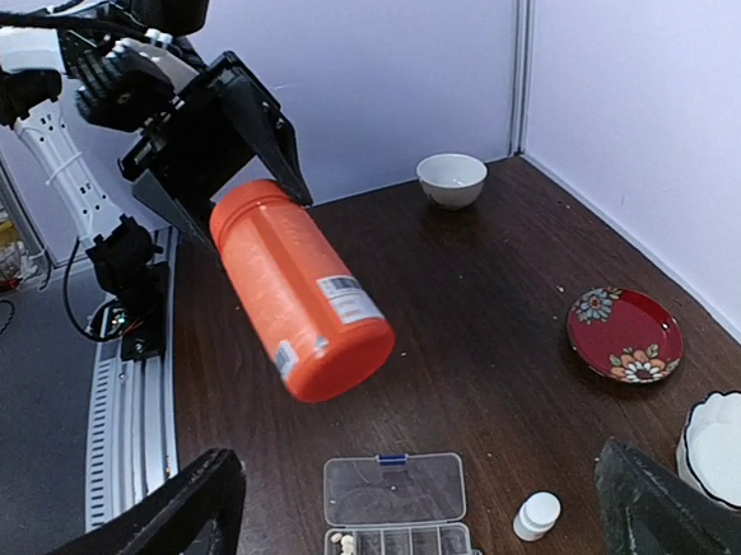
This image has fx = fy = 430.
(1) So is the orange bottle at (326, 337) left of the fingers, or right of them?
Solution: left
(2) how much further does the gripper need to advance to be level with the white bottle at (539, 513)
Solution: approximately 121 mm
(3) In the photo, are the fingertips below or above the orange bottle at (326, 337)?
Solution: below
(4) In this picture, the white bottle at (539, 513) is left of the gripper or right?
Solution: right
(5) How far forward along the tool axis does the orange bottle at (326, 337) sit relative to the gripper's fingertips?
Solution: approximately 77 mm
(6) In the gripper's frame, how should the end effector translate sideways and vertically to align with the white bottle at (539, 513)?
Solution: right by 100 mm / down by 230 mm
